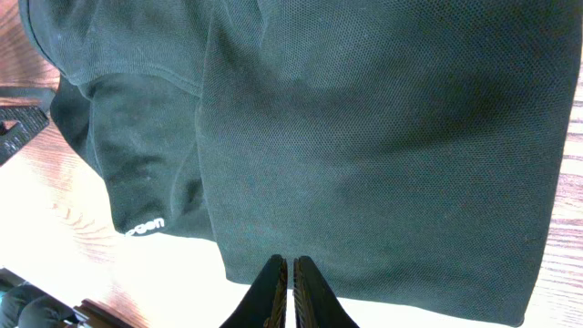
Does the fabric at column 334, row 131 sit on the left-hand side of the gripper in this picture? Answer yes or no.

No.

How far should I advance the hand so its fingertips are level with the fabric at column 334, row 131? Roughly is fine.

About 6 centimetres, forward only.

